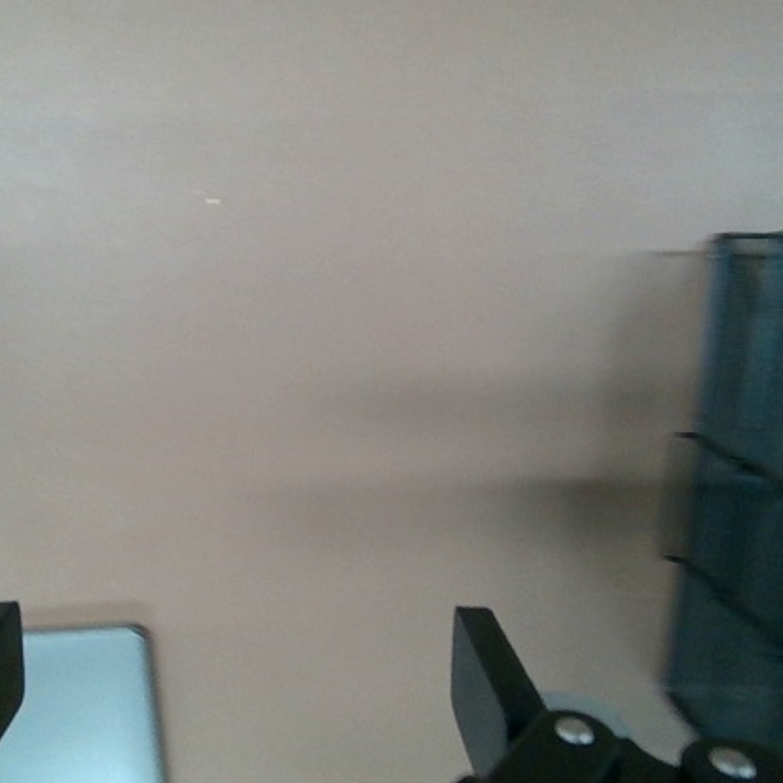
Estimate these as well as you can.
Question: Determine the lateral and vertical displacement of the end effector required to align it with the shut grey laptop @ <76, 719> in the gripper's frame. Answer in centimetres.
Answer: Shift 14.2 centimetres left and 24.1 centimetres down.

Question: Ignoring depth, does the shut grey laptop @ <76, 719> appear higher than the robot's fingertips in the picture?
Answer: No.

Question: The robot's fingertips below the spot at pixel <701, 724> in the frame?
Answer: No.

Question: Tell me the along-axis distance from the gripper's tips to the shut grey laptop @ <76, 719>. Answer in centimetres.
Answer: 33.8 centimetres or so.

